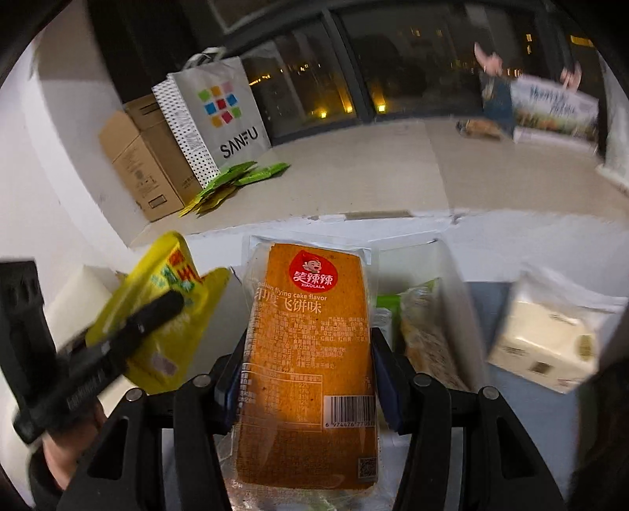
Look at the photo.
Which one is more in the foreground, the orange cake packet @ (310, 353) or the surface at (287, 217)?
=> The orange cake packet @ (310, 353).
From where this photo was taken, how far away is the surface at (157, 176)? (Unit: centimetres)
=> 56.6 cm.
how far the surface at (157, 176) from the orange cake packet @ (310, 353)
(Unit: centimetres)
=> 71.9 cm.
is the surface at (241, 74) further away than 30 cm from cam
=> Yes.
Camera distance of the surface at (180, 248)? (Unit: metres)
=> 0.182 m.
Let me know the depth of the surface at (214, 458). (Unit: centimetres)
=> 4.5 cm.
